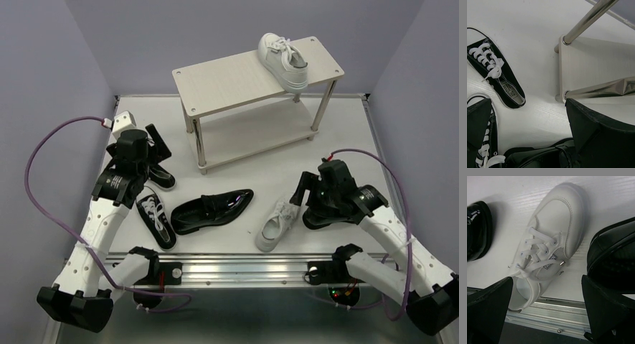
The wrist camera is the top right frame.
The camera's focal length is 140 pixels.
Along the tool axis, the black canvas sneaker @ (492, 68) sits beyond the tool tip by 145 mm.
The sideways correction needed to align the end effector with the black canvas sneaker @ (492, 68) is 87 mm left.
